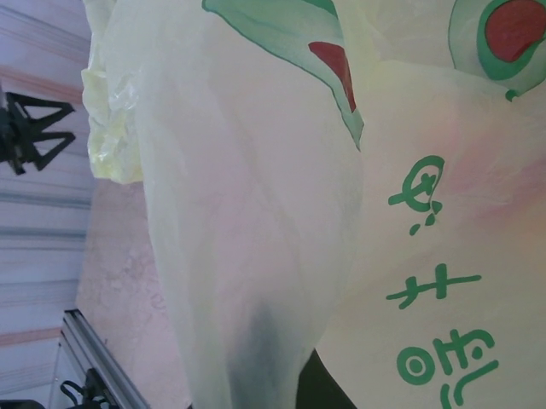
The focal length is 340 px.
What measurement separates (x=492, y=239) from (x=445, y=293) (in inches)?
1.67

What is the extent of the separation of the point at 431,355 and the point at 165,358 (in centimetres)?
33.9

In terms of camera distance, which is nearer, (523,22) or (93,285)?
(523,22)

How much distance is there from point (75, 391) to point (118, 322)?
166 mm

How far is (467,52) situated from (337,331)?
21.3 cm

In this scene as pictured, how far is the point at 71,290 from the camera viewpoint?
75.0 cm

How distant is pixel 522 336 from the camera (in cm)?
17.8

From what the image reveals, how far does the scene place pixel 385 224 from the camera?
234 millimetres

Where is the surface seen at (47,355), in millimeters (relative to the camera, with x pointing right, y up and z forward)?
(-502, -344, 747)

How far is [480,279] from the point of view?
19.4 centimetres

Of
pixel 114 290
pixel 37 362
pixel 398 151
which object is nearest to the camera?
pixel 398 151

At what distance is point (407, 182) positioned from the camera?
22.7cm

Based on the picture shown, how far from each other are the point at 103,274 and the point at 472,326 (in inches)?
23.35

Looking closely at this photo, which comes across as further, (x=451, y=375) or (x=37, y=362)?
(x=37, y=362)

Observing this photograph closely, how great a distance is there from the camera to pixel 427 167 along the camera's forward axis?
0.218 metres

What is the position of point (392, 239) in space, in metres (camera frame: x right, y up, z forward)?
(0.084, -0.025, 0.230)

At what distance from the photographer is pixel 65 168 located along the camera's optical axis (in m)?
0.700

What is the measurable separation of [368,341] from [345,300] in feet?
0.105

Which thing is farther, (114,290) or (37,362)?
(37,362)

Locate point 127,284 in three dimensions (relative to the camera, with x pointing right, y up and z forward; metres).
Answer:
(-0.227, -0.130, 0.530)

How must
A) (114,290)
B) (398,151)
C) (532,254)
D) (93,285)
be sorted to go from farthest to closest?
(93,285) → (114,290) → (398,151) → (532,254)

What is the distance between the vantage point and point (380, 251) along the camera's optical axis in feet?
0.774

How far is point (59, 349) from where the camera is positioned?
746mm
